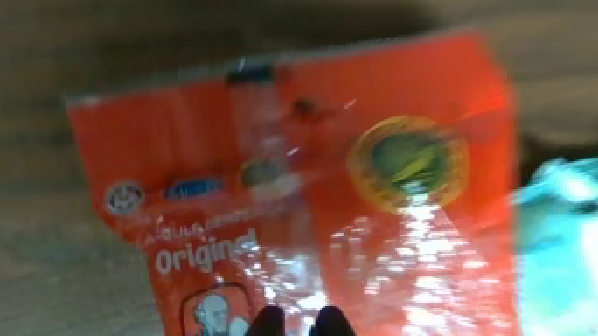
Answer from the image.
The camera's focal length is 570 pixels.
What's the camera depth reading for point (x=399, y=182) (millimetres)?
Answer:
It's 148 mm away.
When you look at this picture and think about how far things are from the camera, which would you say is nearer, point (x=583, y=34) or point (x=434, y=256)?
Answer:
It looks like point (x=434, y=256) is nearer.
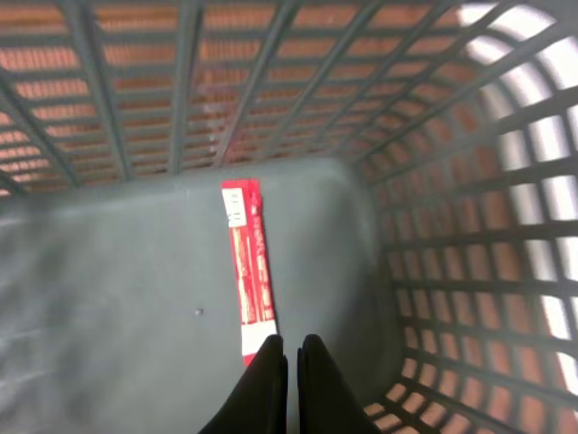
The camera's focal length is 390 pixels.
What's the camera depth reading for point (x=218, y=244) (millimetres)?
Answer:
It's 332 mm away.
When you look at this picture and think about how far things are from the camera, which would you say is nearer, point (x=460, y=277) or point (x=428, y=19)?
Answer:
It looks like point (x=428, y=19) is nearer.
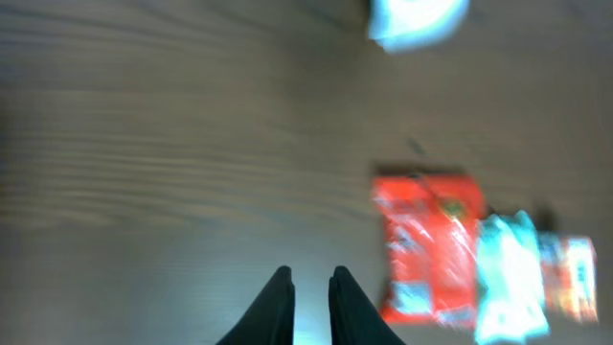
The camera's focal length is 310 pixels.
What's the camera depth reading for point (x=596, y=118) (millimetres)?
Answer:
It's 379 mm away.
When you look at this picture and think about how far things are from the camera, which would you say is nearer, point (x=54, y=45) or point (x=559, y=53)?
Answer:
It looks like point (x=54, y=45) is nearer.
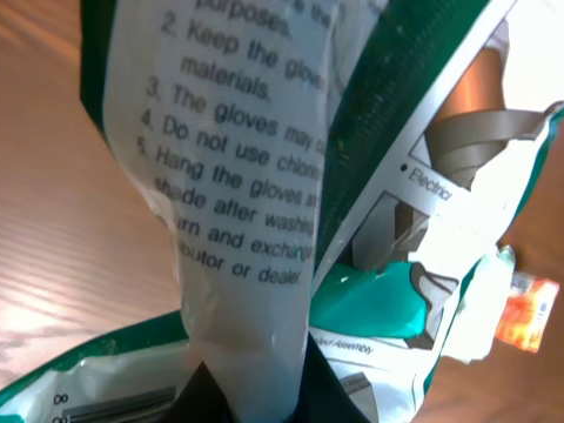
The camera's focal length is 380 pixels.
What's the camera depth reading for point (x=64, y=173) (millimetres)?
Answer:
It's 266 mm away.
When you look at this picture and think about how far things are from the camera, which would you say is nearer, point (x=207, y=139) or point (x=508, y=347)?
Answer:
It looks like point (x=207, y=139) is nearer.
